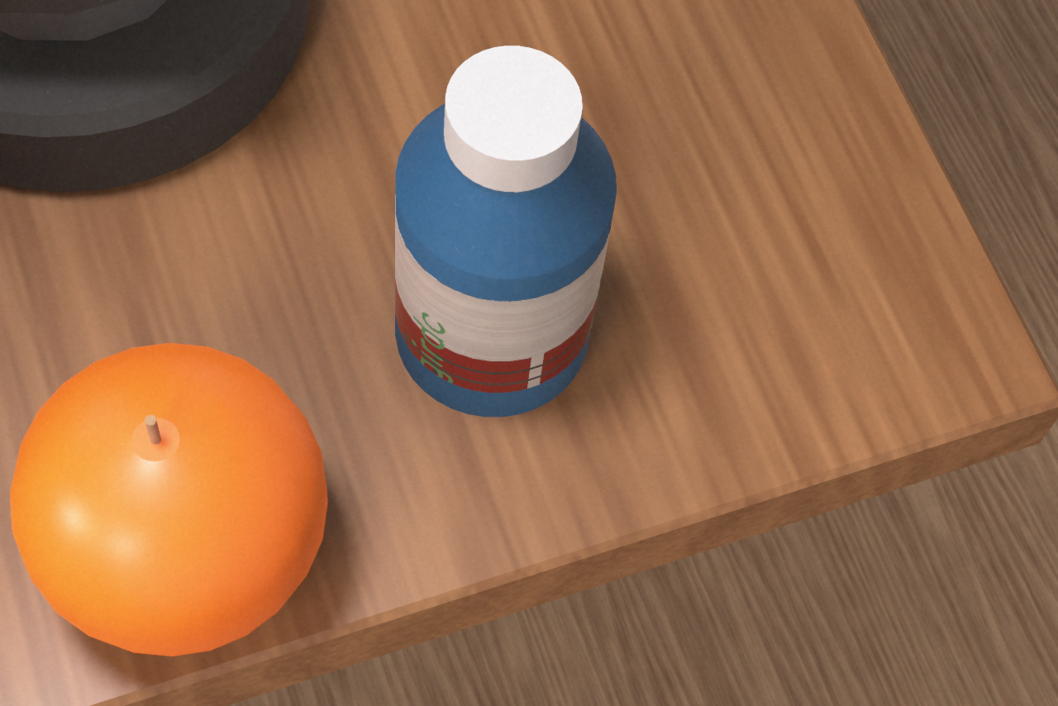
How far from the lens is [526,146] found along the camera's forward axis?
0.426 meters

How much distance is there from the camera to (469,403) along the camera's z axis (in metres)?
0.509

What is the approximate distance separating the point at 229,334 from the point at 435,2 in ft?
0.399

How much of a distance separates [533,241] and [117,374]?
0.099 meters

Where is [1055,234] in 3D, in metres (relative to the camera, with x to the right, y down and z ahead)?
(0.407, -0.091, 1.523)

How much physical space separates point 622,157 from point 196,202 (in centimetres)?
11.9

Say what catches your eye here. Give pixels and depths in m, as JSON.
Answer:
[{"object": "bottle", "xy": [501, 236], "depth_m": 0.443}]

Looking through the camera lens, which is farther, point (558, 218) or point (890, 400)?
point (890, 400)

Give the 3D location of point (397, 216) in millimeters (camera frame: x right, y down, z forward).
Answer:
(-31, -32, 461)

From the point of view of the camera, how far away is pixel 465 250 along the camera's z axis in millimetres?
446

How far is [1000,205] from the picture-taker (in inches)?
60.30

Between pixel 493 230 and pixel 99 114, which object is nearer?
pixel 493 230

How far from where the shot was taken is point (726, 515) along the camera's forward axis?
511mm

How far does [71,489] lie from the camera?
1.419 feet

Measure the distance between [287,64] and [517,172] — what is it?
0.144 meters

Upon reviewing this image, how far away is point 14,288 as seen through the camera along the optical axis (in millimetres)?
524

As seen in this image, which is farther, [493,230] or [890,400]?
[890,400]

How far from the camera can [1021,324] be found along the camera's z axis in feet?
1.763
